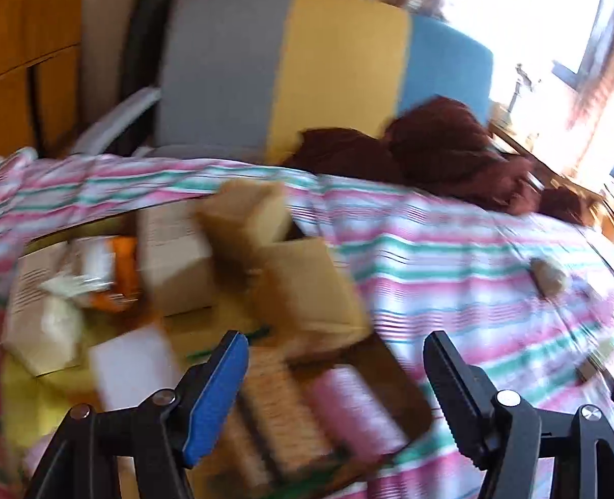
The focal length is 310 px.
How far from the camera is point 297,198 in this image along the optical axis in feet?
1.336

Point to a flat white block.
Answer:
(133, 362)

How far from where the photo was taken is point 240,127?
2.945ft

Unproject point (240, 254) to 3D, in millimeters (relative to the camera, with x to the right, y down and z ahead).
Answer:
(-54, 4, 252)

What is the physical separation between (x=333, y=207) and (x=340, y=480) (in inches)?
12.91

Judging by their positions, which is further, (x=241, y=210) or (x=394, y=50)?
(x=394, y=50)

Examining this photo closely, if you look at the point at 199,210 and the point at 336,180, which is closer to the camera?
the point at 199,210

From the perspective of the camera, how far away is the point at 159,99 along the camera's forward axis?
821 millimetres

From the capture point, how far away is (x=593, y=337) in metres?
0.301

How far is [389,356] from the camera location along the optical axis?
0.194 m

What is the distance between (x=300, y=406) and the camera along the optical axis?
17.0 centimetres

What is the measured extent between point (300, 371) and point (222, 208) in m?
0.141

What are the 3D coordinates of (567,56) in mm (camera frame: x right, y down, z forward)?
(1383, -1072, 1001)

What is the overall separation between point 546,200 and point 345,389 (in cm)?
74.7

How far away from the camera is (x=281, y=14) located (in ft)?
2.428

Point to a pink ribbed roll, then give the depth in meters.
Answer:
(357,408), 0.164 meters

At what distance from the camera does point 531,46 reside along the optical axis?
3.228 feet

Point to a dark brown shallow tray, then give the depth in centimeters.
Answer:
[408, 403], 17.1 centimeters

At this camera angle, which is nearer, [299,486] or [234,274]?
[299,486]

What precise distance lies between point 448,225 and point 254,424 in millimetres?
392
